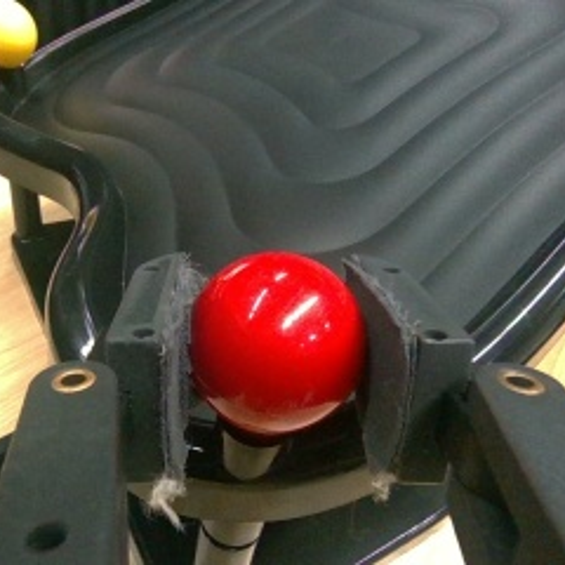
1. Not the length, the width: how wide is the red ball at pixel <276, 314>? Tell me briefly.
roughly 2.9 cm
